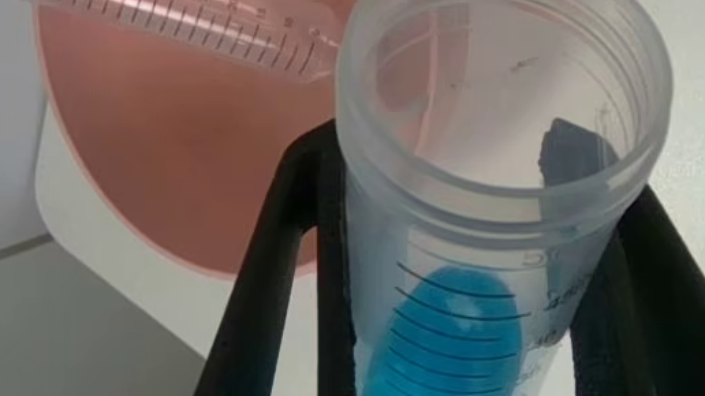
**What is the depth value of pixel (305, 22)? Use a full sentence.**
The estimated depth of pixel (305, 22) from the camera is 29.0 cm.

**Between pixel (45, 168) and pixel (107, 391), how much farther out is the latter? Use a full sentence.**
Behind pixel (45, 168), at a greater camera distance, sits pixel (107, 391), by 20.7 cm.

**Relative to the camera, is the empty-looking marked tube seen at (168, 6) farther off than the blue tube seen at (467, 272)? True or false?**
True

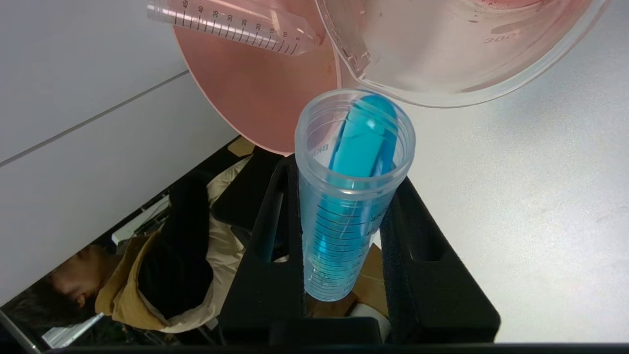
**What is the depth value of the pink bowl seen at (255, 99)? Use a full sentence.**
The estimated depth of the pink bowl seen at (255, 99) from the camera is 26.7 cm.

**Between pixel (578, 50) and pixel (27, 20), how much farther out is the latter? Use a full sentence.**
Behind pixel (578, 50), at a greater camera distance, sits pixel (27, 20), by 6.3 cm.

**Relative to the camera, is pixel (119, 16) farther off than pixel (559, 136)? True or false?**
True

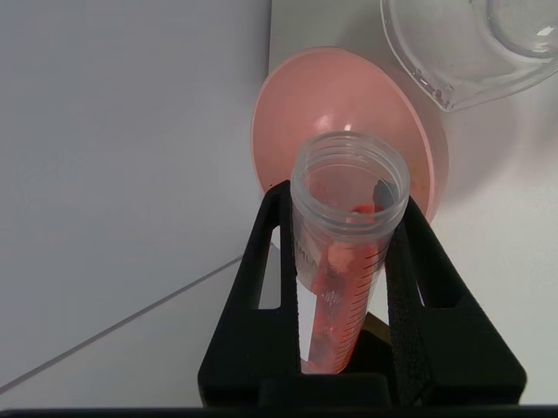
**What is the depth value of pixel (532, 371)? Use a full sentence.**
The estimated depth of pixel (532, 371) from the camera is 27.2 cm.

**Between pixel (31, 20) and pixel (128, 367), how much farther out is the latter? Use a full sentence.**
Behind pixel (31, 20), at a greater camera distance, sits pixel (128, 367), by 18.3 cm.

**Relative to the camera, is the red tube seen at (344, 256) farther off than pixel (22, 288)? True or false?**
False

